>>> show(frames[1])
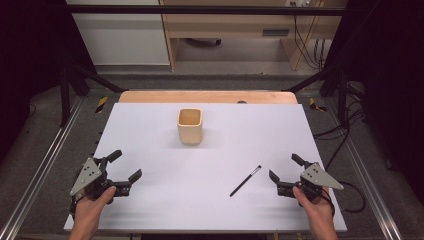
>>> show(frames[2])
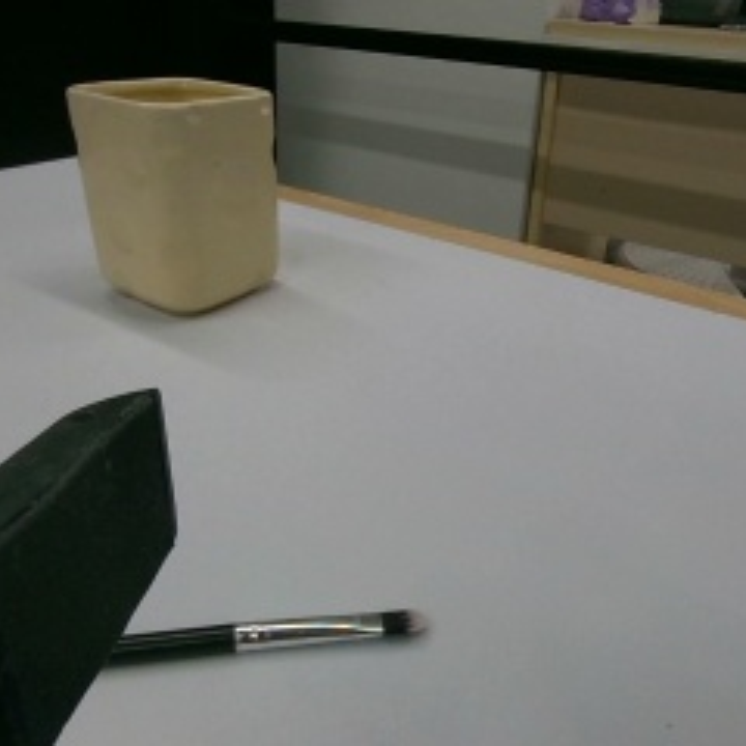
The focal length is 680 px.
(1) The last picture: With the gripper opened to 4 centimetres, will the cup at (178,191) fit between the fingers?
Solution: no
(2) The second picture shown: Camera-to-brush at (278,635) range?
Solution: 18.5 centimetres
